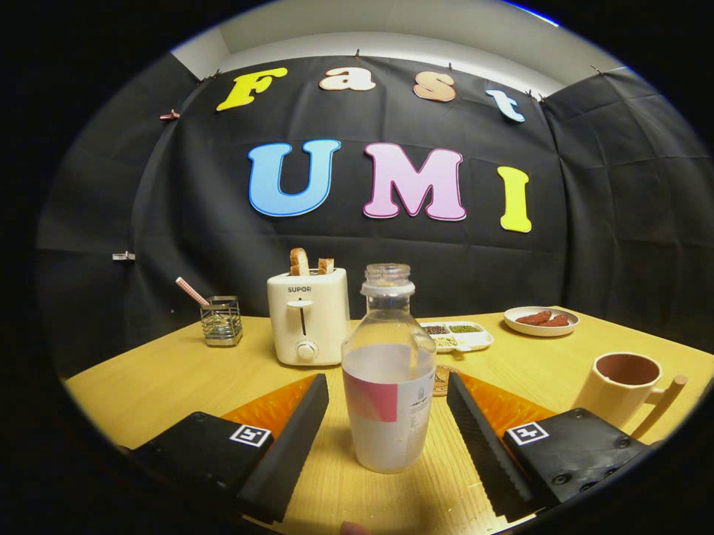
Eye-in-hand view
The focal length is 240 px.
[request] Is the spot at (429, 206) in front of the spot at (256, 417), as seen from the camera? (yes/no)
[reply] No
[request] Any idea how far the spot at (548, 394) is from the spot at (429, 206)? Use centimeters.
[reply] 67.8 centimeters
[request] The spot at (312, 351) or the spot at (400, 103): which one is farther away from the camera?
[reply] The spot at (400, 103)
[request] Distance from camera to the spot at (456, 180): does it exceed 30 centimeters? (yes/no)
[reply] Yes
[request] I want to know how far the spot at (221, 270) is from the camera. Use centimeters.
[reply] 67.7 centimeters
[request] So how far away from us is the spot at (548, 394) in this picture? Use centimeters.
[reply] 18.9 centimeters
